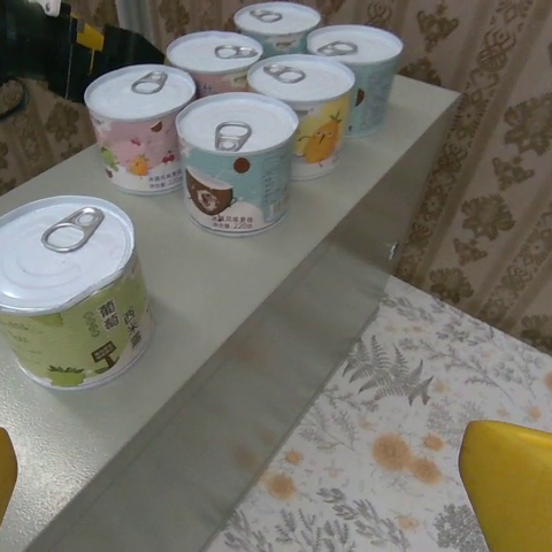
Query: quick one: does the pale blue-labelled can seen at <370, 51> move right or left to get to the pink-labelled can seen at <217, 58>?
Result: left
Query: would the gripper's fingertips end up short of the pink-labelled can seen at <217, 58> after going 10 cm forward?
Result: yes
